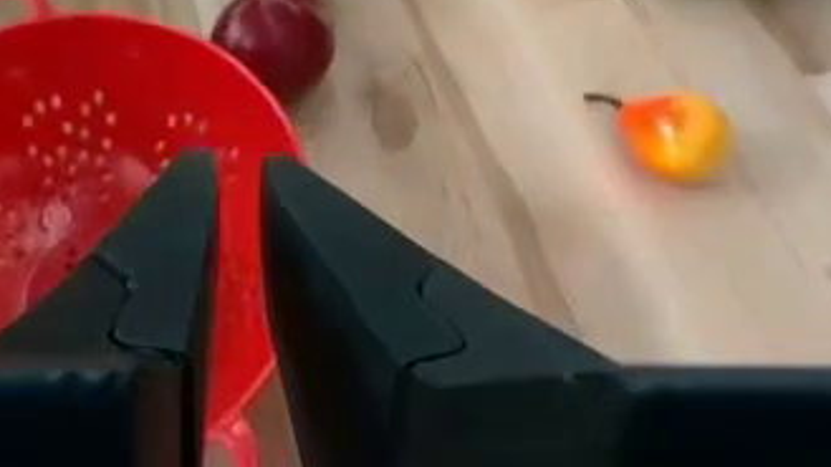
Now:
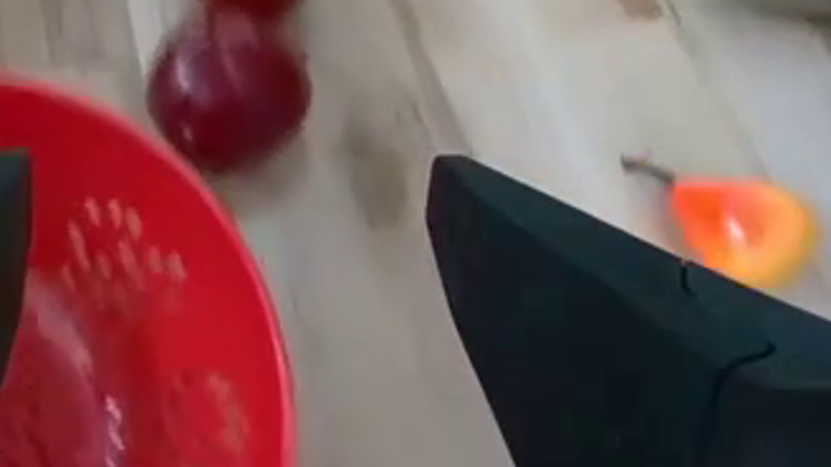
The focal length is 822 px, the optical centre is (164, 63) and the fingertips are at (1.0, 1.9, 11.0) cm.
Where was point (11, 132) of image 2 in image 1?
[120, 53]
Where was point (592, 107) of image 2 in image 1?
[560, 60]
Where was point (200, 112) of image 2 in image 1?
[249, 53]
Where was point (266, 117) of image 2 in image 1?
[301, 61]
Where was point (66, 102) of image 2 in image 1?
[161, 27]
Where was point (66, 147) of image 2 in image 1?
[159, 63]
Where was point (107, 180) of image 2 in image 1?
[187, 87]
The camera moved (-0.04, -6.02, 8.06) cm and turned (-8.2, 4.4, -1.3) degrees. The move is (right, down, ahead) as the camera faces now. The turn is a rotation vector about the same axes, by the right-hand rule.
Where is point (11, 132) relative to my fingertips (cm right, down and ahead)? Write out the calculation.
In image 1: (120, 53)
Lens distortion: small
Without the rotation = (120, 53) rotated by (8.2, -4.4, 1.3) degrees = (57, -68)
Parallax in y = -68 - 132 = -200 px
Pixels from centre = -68 - 63 = -131 px
Depth = (focal length · move down - pixels from centre · move ahead) / parallax = (822 · (-6.02) - (-131) · 8.06) / (-200) = (-4948.44 - (-1055.86)) / (-200) = -3892.58 / (-200) = 19.5 cm
Right of the camera = (x - centre x) · depth / focal length = (11 - 164) · 19.5 / 822 = -3.6 cm
Down from the camera = (y - centre y) · depth / focal length = (132 - 63) · 19.5 / 822 = 1.6 cm
Offset = (right, down, depth) - fingertips = (-3.6, 1.6, 19.5) - (1.0, 1.9, 11.0) = (-4.6, -0.3, 8.5) cm
Between the fingers? no
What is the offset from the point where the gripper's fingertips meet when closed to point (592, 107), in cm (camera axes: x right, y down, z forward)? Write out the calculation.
In image 1: (560, 60)
Lens distortion: small
Without the rotation = (560, 60) rotated by (8.2, -4.4, 1.3) degrees = (490, -48)
Parallax in y = -48 - 107 = -155 px
Pixels from centre = -48 - 63 = -111 px
Depth = (focal length · move down - pixels from centre · move ahead) / parallax = (822 · (-6.02) - (-111) · 8.06) / (-155) = (-4948.44 - (-894.66)) / (-155) = -4053.78 / (-155) = 26.2 cm
Right of the camera ≈ 13.8 cm
Down from the camera ≈ 1.4 cm
Offset = (right, down, depth) - fingertips = (13.8, 1.4, 26.2) - (1.0, 1.9, 11.0) = (12.8, -0.5, 15.2) cm
Between the fingers? no
